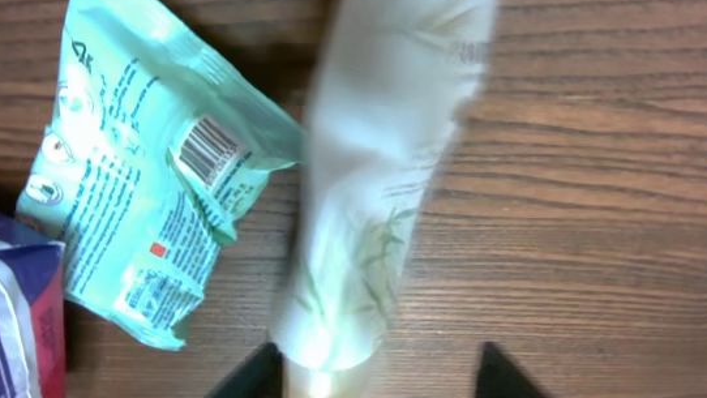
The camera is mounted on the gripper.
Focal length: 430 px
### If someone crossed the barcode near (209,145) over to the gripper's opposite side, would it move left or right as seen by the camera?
right

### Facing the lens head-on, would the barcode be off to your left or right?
right

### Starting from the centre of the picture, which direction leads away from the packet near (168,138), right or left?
right

